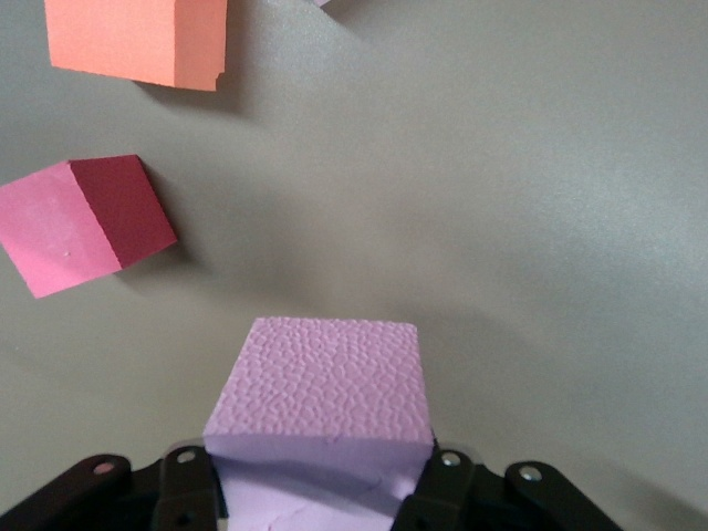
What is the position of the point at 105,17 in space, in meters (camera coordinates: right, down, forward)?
(-0.111, -0.111, 0.187)

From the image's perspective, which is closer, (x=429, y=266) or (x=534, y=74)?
(x=534, y=74)

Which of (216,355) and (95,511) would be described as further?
(216,355)

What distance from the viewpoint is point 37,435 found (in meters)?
0.348

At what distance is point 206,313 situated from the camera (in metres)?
0.296

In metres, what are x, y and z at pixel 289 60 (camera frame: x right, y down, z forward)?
(-0.038, -0.117, 0.239)

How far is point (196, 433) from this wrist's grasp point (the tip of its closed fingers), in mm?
212

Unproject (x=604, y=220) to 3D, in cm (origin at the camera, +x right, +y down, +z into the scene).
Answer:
(14.6, -2.9, 25.1)

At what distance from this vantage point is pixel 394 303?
0.921 feet

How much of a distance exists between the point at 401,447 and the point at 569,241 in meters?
0.197

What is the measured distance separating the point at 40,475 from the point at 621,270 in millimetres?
476

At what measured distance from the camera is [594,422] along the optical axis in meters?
0.296

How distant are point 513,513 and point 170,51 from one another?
21.5 centimetres

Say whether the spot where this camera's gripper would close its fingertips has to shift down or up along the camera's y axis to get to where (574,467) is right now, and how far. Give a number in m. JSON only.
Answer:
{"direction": "down", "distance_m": 0.082}

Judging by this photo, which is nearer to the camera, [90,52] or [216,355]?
[90,52]

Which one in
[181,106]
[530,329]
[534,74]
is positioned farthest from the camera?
[530,329]

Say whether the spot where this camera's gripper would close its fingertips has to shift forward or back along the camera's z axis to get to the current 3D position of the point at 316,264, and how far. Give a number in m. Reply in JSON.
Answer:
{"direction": "forward", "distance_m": 0.113}

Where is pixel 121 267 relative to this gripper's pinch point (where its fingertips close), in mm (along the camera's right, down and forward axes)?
(-114, -64, 60)

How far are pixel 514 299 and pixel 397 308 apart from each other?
0.075 metres

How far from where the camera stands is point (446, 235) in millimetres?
263

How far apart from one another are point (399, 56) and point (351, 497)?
21.5cm

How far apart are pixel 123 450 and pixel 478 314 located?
300 millimetres

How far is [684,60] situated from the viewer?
22.1 cm

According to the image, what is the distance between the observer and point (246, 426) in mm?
112

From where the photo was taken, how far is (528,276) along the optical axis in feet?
0.874

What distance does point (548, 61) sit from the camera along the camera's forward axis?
0.227m

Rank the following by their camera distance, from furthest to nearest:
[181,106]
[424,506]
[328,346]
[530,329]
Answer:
[530,329], [181,106], [328,346], [424,506]
